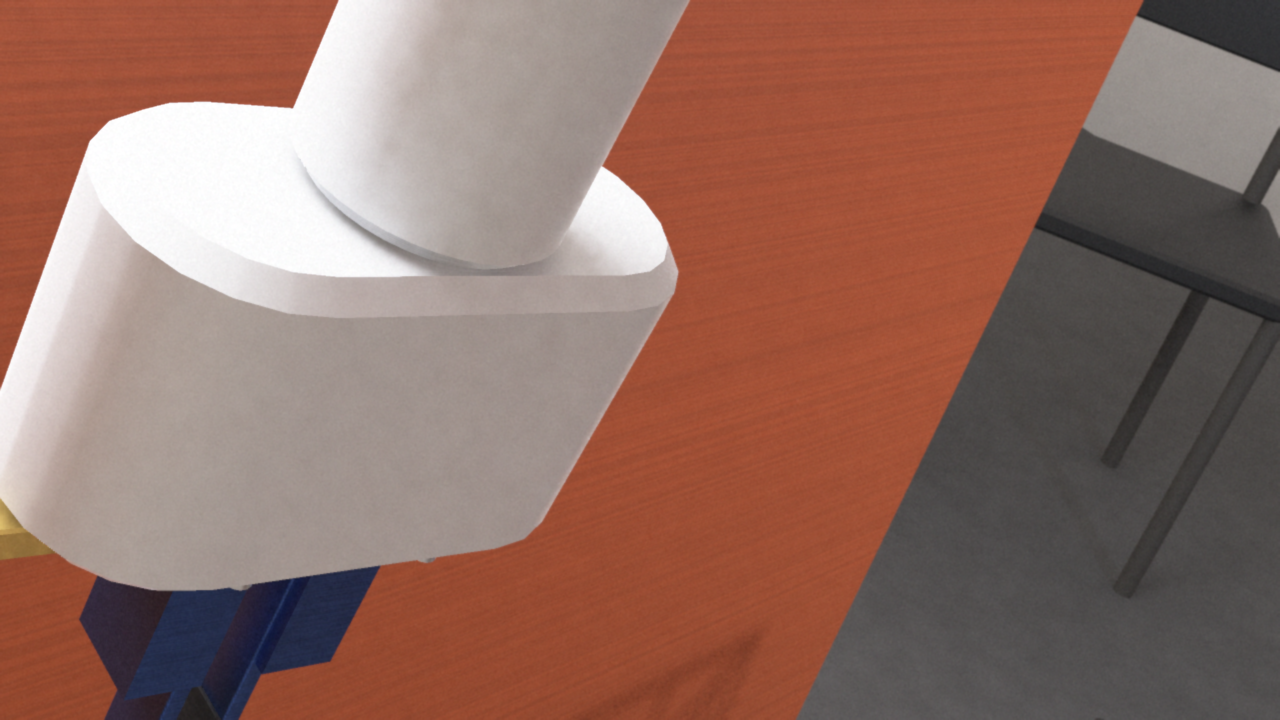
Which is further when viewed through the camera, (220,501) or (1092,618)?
(1092,618)

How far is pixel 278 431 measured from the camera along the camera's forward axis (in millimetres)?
233

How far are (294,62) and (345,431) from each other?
0.170 m

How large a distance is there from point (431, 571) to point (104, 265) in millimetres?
336

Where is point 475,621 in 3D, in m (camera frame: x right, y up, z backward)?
(-0.054, -0.086, -0.586)

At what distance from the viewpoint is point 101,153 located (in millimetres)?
227

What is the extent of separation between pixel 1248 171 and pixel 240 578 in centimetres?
406.3

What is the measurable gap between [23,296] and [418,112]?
177mm

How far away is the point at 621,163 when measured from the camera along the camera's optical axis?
0.503 meters

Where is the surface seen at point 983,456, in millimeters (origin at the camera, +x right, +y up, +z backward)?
(502, -141, -2615)

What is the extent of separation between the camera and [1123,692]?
217.9 centimetres

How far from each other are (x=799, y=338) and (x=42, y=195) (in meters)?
0.340

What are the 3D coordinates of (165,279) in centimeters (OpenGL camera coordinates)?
(-5.8, 1.0, -21.8)

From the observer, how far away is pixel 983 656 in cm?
214.4

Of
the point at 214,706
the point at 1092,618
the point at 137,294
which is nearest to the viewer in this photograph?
the point at 137,294

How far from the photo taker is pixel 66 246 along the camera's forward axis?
0.751 feet

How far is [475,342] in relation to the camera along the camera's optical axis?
244 millimetres

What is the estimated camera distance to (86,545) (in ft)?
0.781

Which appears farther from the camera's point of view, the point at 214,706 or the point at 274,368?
the point at 214,706

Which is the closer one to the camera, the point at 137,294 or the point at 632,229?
the point at 137,294

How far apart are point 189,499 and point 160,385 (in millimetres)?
18

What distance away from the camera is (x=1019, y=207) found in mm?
731

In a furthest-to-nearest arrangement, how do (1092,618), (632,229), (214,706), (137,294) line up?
(1092,618), (214,706), (632,229), (137,294)
